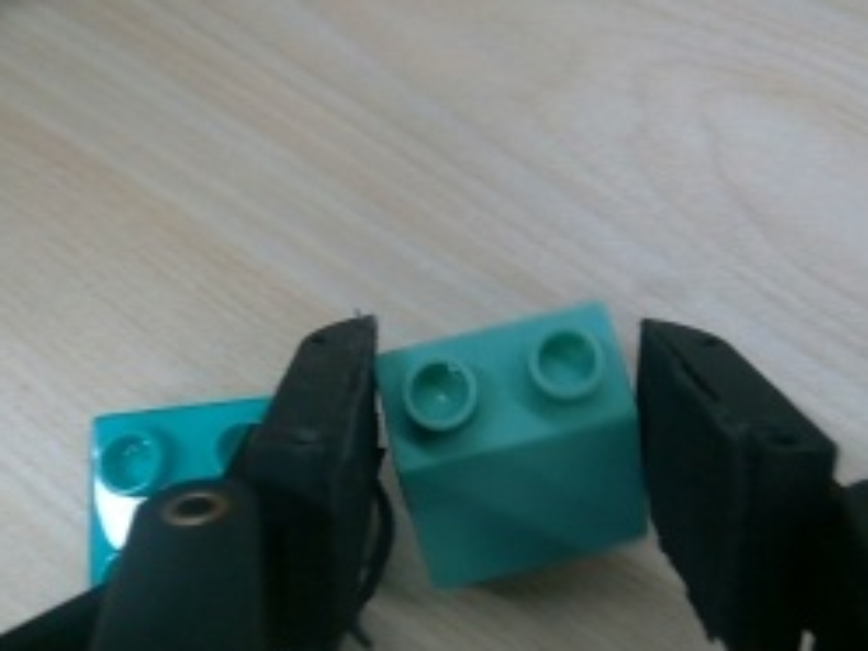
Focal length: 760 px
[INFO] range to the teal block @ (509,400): 88 mm
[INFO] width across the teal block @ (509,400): 28 mm
